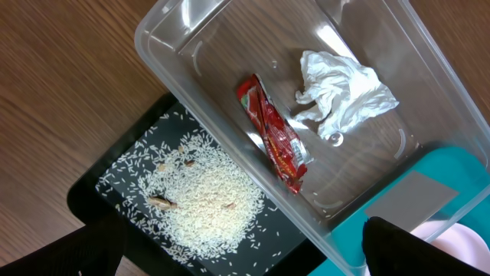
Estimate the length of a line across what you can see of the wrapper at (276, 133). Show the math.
True size ≈ 13.4 cm
Edges: (247, 79), (302, 180)
Size in the image = √((302 − 247)² + (180 − 79)²) = 115 px
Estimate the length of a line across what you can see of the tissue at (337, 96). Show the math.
True size ≈ 10.9 cm
Edges: (297, 91), (397, 105)
Size in the image = √((397 − 297)² + (105 − 91)²) = 101 px
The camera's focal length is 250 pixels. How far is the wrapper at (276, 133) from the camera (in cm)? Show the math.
Distance = focal length × true size / size in the image = 250 × 13.4 / 115 = 29.1 cm
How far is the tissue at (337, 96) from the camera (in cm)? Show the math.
Distance = focal length × true size / size in the image = 250 × 10.9 / 101 = 27.0 cm
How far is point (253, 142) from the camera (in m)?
0.305
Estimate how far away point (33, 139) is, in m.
0.292
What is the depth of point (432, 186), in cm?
27.0
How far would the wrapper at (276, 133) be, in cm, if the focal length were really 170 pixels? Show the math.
Distance = focal length × true size / size in the image = 170 × 13.4 / 115 = 19.8 cm
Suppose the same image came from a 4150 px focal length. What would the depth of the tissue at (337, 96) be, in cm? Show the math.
Distance = focal length × true size / size in the image = 4150 × 10.9 / 101 = 447.9 cm
